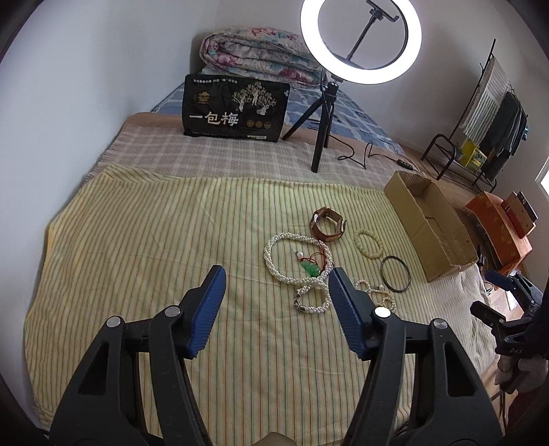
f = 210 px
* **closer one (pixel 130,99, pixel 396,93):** pixel 130,99
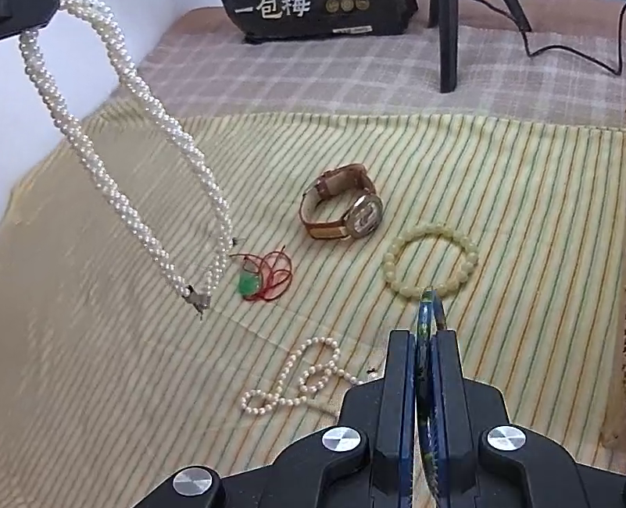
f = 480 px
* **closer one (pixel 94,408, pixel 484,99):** pixel 94,408
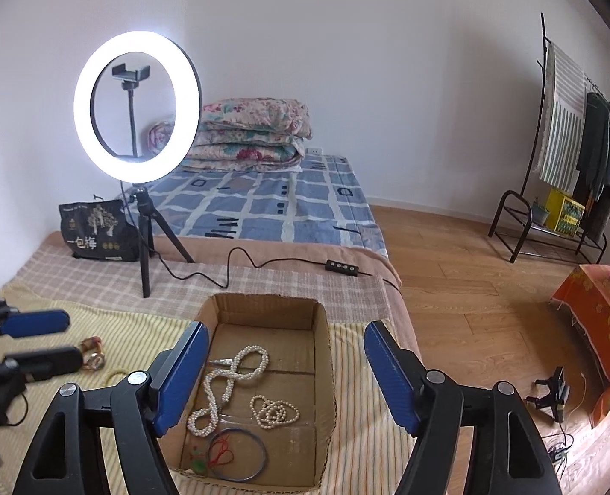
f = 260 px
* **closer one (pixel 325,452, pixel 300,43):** pixel 325,452
